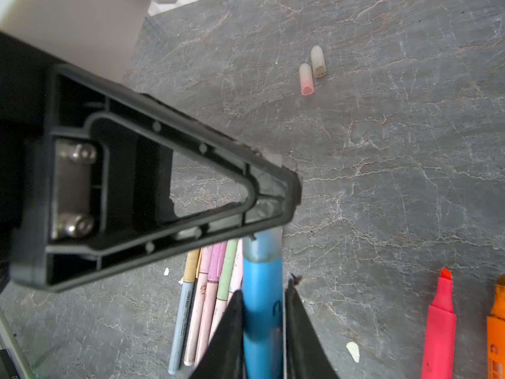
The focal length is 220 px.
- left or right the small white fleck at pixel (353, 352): right
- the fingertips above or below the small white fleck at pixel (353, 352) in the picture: above
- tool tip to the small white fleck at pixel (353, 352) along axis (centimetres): 3.4
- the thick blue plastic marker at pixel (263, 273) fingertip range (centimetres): 2.4
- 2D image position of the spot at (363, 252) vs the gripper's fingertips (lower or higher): higher
